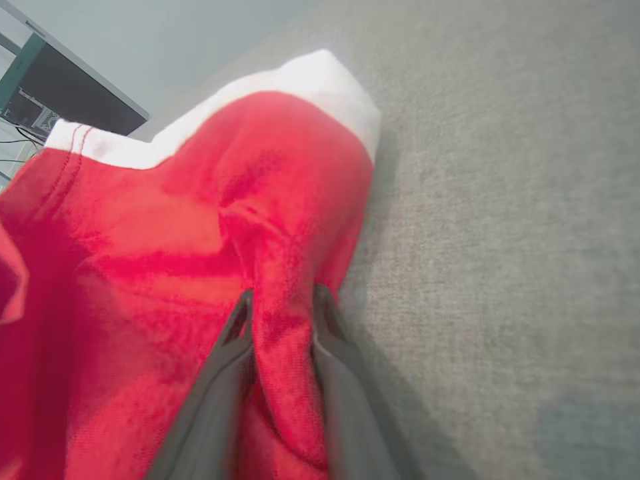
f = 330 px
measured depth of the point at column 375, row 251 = 11.0 cm.
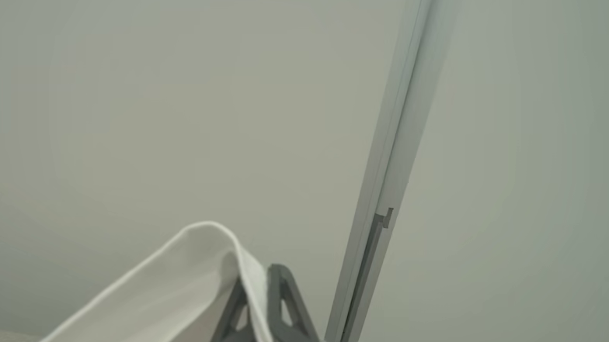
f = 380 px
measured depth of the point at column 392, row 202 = 60.0 cm.
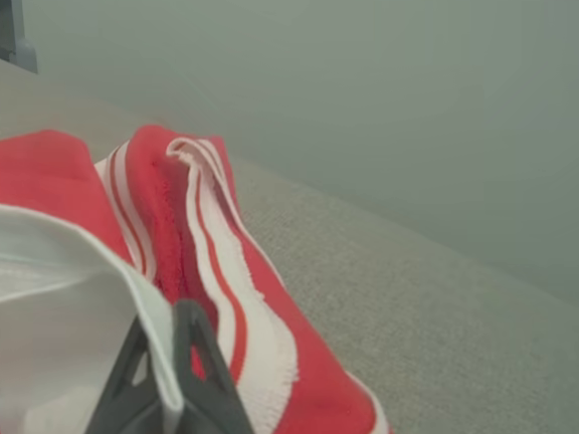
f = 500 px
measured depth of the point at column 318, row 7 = 54.0 cm.
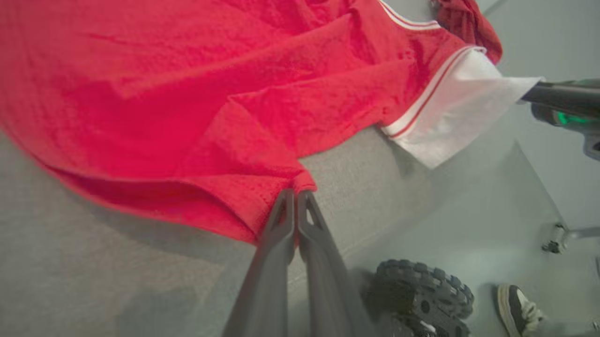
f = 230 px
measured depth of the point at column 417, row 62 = 29.1 cm.
